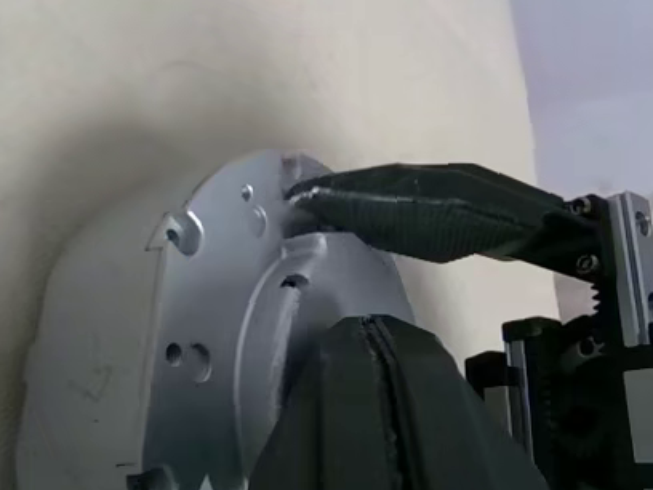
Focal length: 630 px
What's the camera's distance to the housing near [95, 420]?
approx. 8.3 centimetres
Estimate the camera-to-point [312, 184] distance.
approx. 12.4 centimetres
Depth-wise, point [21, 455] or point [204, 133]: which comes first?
point [21, 455]
